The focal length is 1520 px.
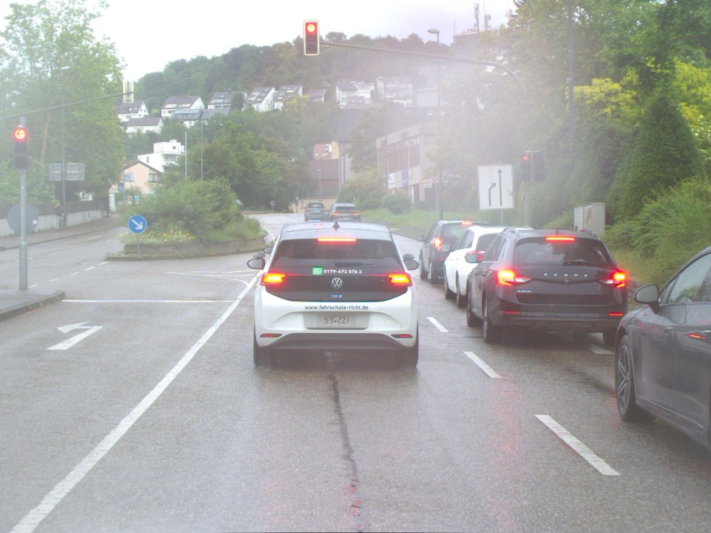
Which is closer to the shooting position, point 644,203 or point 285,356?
point 285,356

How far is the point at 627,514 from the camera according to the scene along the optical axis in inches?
326

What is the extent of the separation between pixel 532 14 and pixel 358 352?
2223 inches

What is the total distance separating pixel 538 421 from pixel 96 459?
374cm

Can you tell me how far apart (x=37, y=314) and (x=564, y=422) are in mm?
13965

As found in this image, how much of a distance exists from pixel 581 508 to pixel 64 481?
3114 millimetres

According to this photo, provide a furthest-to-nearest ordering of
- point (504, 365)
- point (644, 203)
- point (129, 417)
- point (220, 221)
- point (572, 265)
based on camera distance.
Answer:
1. point (220, 221)
2. point (644, 203)
3. point (572, 265)
4. point (504, 365)
5. point (129, 417)

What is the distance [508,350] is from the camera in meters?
19.0

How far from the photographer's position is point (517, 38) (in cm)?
7258

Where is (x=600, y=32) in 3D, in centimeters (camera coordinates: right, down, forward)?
(1082, -1029, 6738)

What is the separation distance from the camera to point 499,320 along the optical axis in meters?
19.8

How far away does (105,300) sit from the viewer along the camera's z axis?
2832 centimetres

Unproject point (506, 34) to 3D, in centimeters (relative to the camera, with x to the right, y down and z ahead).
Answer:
(721, -1098, 7252)

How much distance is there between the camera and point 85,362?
54.7 ft

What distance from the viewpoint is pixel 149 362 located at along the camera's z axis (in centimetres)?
1688

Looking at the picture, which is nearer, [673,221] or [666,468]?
[666,468]

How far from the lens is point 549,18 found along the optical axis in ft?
236

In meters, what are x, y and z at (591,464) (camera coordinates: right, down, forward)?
(1.56, 1.30, 10.12)

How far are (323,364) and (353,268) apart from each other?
1126 mm

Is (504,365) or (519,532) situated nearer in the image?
(519,532)

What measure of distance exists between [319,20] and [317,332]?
91.1 feet

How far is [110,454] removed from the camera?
33.9ft

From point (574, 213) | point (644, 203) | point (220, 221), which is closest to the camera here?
point (644, 203)
